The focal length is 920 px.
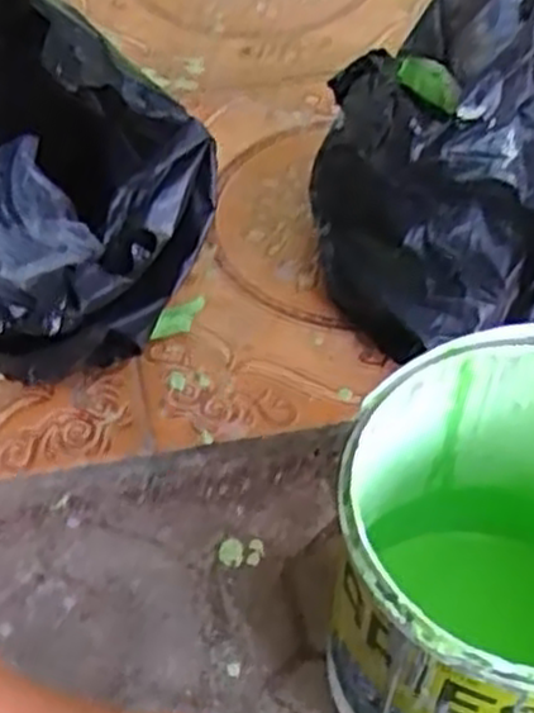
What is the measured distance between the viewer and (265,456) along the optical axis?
0.648 metres

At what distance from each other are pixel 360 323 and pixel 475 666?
0.357 metres

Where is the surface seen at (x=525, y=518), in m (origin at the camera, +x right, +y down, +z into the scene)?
(0.153, 0.098, 0.553)

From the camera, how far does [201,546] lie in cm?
59.8

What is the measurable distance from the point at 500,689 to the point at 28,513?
14.01 inches

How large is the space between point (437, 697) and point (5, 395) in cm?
37.7

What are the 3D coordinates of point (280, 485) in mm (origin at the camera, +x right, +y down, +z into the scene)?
(9, 90, 633)

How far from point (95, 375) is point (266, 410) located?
126 millimetres

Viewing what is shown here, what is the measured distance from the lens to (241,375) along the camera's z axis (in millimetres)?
655

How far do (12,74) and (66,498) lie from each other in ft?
1.005

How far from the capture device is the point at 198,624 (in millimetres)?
565

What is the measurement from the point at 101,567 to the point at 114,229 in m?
0.212

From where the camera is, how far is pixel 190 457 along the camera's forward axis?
641 mm

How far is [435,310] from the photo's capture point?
63.8cm

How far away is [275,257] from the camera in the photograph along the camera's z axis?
2.393 feet

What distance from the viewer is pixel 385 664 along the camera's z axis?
422 millimetres

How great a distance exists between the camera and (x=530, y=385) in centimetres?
48.9

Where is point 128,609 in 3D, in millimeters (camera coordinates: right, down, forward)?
(-87, 159, 562)
